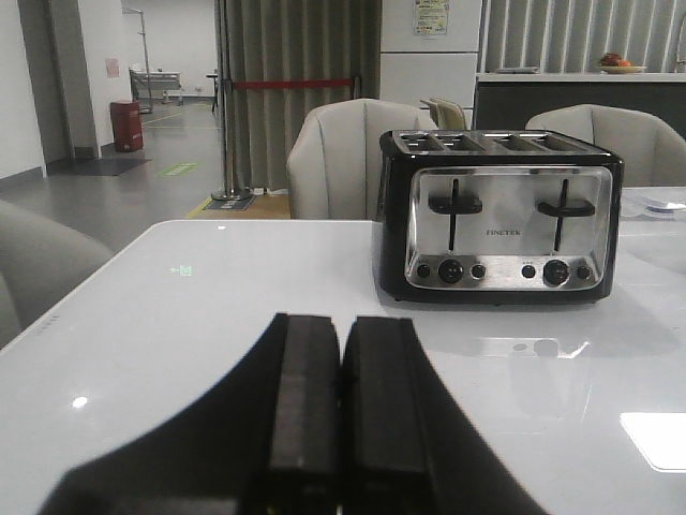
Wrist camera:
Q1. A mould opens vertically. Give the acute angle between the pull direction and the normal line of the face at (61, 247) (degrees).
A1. 58 degrees.

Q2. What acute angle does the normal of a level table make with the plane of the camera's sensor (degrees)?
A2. 21 degrees.

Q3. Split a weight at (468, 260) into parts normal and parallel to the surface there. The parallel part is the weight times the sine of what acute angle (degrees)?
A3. 70 degrees.

